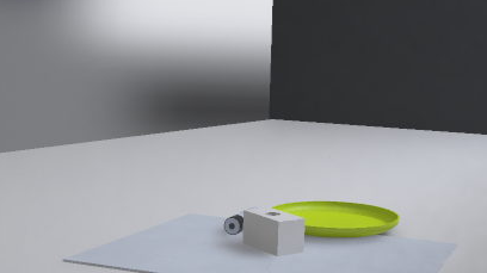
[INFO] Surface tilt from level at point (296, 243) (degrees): 90
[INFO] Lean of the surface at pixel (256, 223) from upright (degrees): 0
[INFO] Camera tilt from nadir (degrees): 84
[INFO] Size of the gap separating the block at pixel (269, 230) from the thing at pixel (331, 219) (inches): 1.0
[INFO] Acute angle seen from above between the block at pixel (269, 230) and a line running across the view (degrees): 58
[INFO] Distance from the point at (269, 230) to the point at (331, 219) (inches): 6.9
